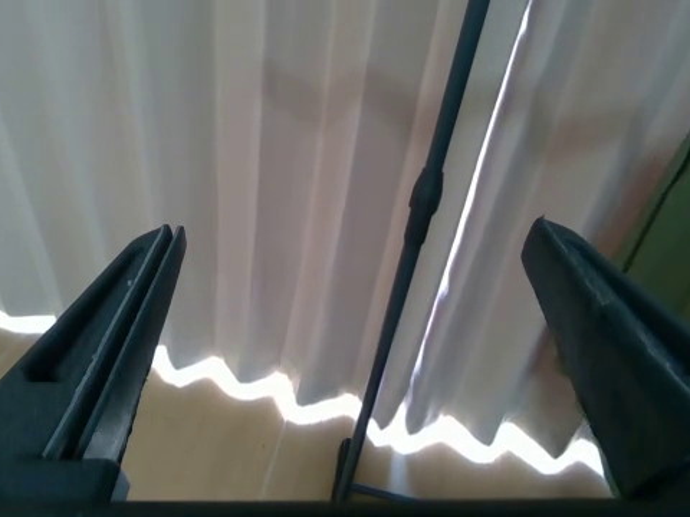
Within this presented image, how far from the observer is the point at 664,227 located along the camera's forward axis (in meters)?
0.664

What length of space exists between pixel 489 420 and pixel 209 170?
2.855 ft

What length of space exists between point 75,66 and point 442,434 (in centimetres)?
116.8

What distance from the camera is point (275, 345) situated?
121.6 cm

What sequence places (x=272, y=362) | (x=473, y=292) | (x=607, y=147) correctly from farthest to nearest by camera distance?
(x=272, y=362), (x=473, y=292), (x=607, y=147)

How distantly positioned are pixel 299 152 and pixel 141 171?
34.2 cm

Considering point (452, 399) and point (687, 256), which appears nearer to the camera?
point (687, 256)

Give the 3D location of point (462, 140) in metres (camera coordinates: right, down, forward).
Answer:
(0.193, -0.200, 0.807)

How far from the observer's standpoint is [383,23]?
724 mm

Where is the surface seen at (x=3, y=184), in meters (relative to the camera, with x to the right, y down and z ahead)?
(-0.813, -0.176, 1.069)

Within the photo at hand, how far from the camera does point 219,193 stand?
98.3cm

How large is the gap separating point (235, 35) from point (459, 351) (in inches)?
30.92

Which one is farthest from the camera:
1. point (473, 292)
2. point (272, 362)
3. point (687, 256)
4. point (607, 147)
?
point (272, 362)

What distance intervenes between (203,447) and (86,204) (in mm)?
641

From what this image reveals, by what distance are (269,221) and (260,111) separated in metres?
0.233

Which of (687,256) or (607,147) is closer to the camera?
(687,256)

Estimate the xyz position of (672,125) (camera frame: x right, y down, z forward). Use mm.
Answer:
(507, -207, 764)

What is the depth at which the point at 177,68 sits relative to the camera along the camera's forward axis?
0.833m

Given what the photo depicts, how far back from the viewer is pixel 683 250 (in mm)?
643

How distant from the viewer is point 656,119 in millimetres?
757

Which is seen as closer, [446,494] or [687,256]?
[687,256]

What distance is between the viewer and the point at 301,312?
1.129 m

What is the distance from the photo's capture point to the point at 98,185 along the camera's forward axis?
1001mm
